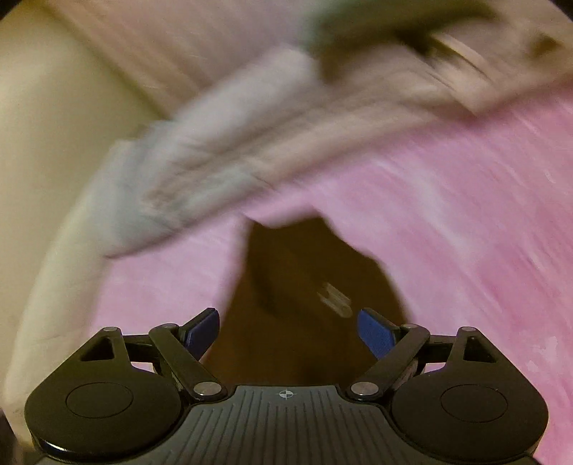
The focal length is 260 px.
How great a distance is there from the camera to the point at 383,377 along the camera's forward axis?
6.3 centimetres

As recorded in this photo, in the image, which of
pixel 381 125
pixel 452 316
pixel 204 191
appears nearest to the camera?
pixel 452 316

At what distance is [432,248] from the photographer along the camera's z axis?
287 mm

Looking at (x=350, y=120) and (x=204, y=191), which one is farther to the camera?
(x=204, y=191)

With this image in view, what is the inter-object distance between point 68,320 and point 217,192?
82.7 centimetres

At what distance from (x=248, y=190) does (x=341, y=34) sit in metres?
0.341

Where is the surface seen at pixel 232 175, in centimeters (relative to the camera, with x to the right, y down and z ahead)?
(-10.0, -15.5, 53.0)

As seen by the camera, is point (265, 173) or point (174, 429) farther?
point (265, 173)

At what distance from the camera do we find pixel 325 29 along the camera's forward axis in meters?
0.347

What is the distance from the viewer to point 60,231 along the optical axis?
864 mm

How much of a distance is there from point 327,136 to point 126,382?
43.7cm

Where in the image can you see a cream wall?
(43, 107)

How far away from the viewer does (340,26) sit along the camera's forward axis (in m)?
0.333

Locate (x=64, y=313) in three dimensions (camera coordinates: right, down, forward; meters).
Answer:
(-0.838, 0.247, 0.756)

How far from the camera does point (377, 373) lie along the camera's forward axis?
2.56 inches

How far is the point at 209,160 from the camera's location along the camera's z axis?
0.547 meters

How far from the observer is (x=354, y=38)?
339 millimetres

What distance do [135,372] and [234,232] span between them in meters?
0.387
